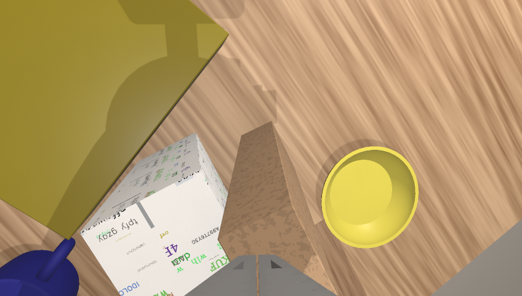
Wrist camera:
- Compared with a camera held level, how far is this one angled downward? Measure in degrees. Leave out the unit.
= 77
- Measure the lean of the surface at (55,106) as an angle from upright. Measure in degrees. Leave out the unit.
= 90
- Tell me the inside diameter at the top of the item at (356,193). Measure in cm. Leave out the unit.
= 9.2
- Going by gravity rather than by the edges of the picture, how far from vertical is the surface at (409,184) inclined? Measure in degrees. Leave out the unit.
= 26
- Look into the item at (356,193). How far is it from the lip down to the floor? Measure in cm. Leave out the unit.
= 2.0
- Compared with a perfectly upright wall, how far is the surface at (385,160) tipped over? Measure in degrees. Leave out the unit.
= 38
